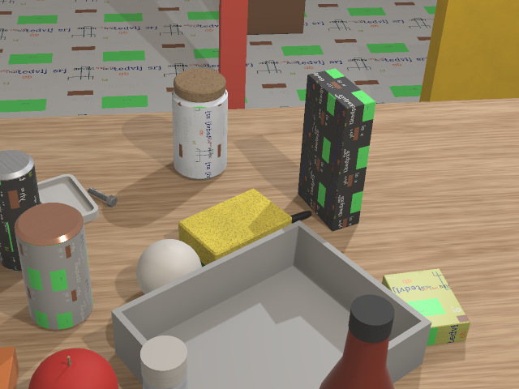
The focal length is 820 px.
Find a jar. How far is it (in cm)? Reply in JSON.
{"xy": [199, 123], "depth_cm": 101.2}
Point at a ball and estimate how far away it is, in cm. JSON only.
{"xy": [165, 263], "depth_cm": 84.0}
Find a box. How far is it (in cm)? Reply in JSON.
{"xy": [335, 147], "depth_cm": 93.4}
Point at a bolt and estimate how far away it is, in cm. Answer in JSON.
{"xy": [108, 199], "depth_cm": 101.1}
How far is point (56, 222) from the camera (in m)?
0.796
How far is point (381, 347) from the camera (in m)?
0.565
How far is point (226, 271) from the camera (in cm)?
86.3
